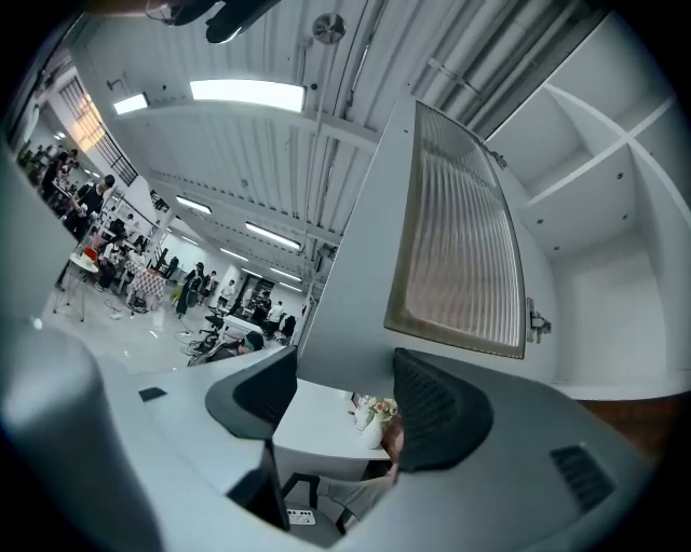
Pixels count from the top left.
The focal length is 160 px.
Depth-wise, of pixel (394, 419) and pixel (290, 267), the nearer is pixel (394, 419).
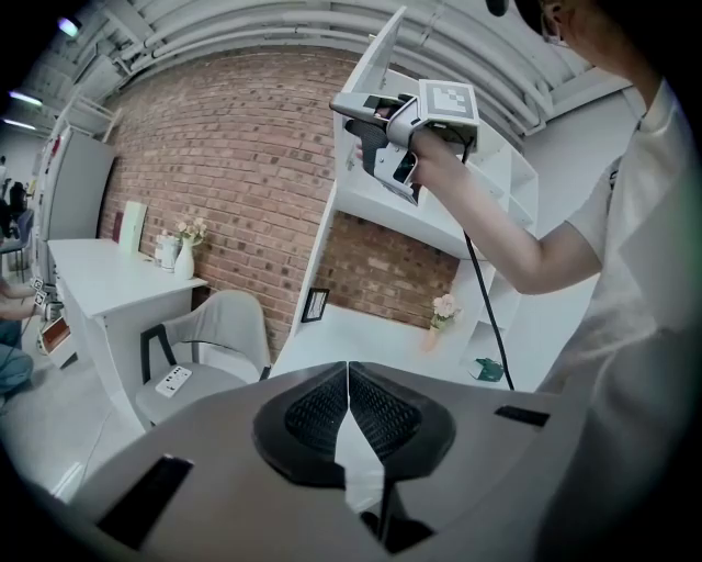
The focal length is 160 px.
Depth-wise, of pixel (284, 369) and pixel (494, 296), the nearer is pixel (284, 369).
